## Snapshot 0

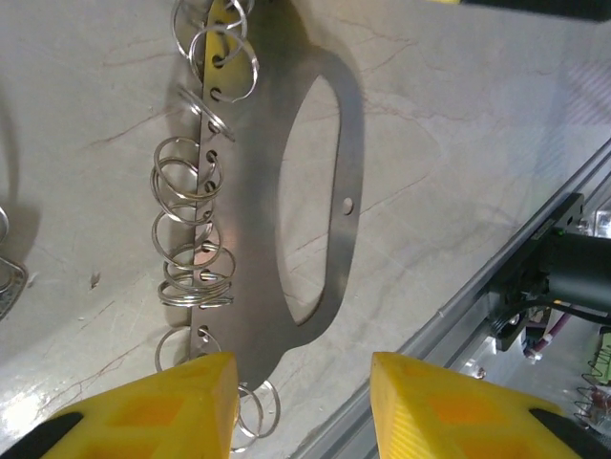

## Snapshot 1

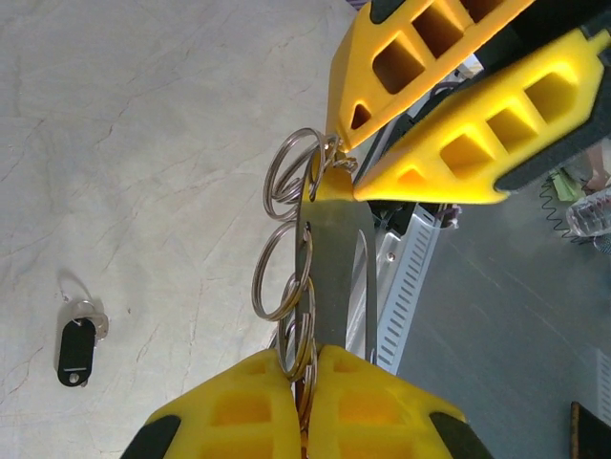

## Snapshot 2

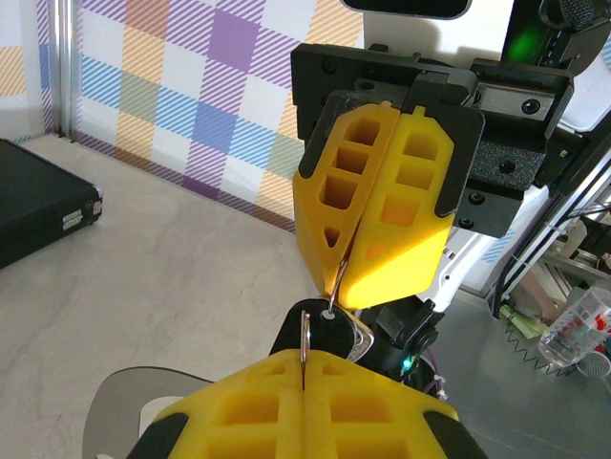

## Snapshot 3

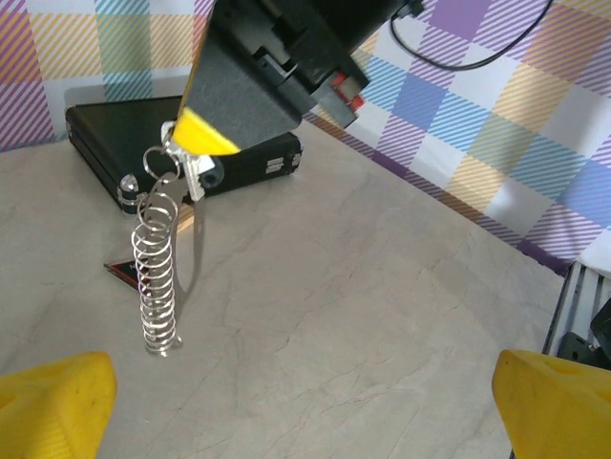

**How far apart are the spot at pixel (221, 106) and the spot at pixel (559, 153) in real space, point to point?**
~66.5 cm

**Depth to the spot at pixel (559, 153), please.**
~63.1 cm

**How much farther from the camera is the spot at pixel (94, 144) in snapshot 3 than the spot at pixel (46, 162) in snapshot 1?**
16.3 cm

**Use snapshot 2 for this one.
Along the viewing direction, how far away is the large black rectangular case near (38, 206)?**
~50.9 cm

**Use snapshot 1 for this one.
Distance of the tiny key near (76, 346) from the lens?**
~27.7 cm

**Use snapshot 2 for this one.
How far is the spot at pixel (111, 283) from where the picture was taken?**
~52.9 cm

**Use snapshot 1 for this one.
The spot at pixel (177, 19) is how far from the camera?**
~43.7 cm

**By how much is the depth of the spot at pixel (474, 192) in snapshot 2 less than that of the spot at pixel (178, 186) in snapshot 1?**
21.0 cm

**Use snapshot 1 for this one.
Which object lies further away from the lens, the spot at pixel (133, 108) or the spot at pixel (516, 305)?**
The spot at pixel (516, 305)

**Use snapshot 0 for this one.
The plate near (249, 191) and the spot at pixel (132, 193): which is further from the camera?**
The plate near (249, 191)

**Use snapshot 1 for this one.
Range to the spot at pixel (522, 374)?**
~48.0 cm

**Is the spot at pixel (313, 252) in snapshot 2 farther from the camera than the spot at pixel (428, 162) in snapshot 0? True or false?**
False

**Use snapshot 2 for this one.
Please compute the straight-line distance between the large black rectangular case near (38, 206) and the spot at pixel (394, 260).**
~56.0 cm

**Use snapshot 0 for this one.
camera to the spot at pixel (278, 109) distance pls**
~14.0 cm

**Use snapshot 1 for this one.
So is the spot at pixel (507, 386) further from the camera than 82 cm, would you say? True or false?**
False

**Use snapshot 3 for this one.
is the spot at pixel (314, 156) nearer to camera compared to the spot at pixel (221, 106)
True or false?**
False

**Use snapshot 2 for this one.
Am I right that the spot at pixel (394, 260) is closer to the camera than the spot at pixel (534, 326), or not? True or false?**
True

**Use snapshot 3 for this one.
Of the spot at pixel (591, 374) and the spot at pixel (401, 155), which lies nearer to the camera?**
The spot at pixel (591, 374)

